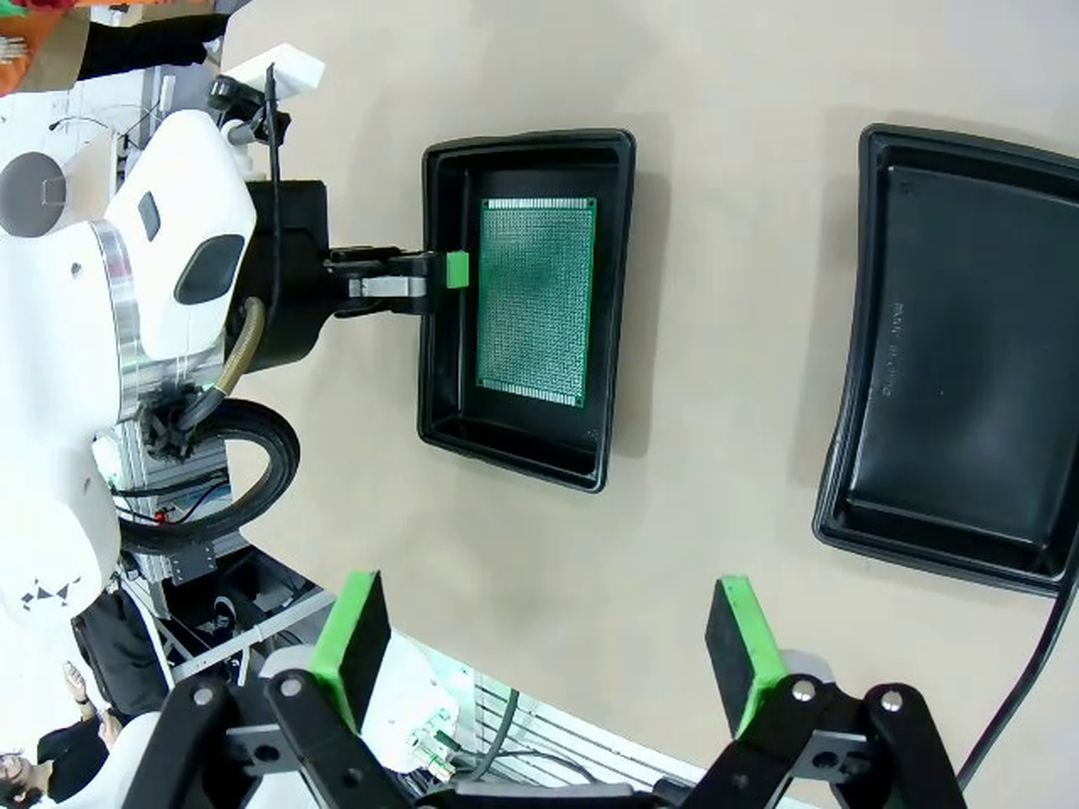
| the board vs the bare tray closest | the bare tray |
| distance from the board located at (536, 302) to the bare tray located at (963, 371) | 23.8 centimeters |
